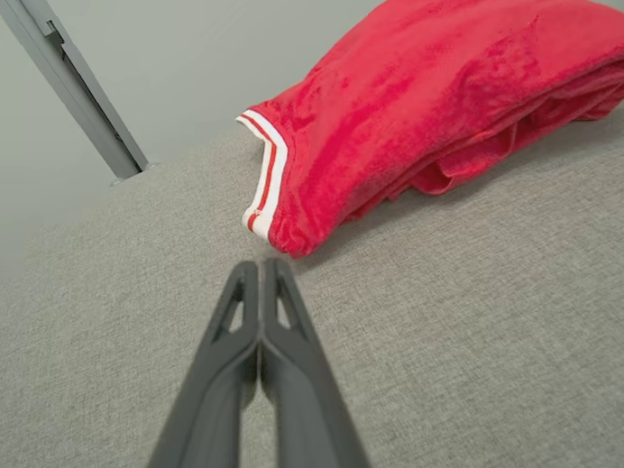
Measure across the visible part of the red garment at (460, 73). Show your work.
Physical span ≈ 19.6 cm
Opposite edges: (261, 169), (602, 6)
Apparent span = √((602 − 261)² + (169 − 6)²) = 378 px
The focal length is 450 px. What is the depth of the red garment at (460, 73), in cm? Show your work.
Distance from the camera = focal length × physical span ÷ apparent span = 450 × 19.6 ÷ 378 = 23.3 cm
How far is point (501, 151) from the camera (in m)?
0.232
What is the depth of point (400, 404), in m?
0.170
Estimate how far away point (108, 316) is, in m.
0.272
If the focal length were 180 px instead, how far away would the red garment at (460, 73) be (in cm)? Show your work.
Distance from the camera = focal length × physical span ÷ apparent span = 180 × 19.6 ÷ 378 = 9.3 cm
